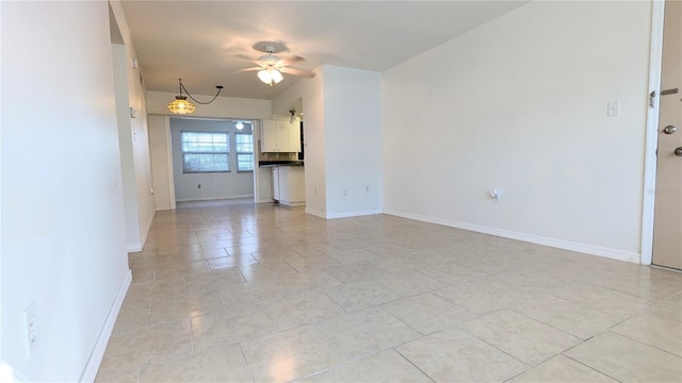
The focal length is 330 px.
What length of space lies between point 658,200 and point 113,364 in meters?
3.64

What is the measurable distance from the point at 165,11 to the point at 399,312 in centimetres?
346

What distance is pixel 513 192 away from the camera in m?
3.54

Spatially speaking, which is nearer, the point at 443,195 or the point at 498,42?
the point at 498,42

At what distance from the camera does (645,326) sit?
5.34ft

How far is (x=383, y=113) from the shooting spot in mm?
5492

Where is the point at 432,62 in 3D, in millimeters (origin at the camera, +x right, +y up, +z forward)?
(1244, 1767, 4484)

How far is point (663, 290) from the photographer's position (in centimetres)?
206

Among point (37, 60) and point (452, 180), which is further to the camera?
point (452, 180)

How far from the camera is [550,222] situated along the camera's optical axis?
3.21m

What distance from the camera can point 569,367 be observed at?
1324 mm

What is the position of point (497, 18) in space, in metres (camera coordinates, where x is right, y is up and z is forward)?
(1.69, 1.87, 3.55)

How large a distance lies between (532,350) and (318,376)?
95 centimetres

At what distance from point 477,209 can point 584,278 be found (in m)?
1.67

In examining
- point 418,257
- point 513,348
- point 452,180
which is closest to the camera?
point 513,348

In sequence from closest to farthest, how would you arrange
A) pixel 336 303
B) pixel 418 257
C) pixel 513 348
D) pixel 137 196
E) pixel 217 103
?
pixel 513 348 < pixel 336 303 < pixel 418 257 < pixel 137 196 < pixel 217 103

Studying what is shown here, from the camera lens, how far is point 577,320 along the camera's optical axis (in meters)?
1.70

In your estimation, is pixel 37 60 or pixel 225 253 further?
pixel 225 253

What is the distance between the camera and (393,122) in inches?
207

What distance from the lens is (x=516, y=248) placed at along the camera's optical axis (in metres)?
3.17

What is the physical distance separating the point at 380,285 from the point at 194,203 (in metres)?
7.13

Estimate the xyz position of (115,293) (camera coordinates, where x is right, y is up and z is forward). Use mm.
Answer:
(-1334, -602, 1944)

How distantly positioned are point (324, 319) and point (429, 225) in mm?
2999
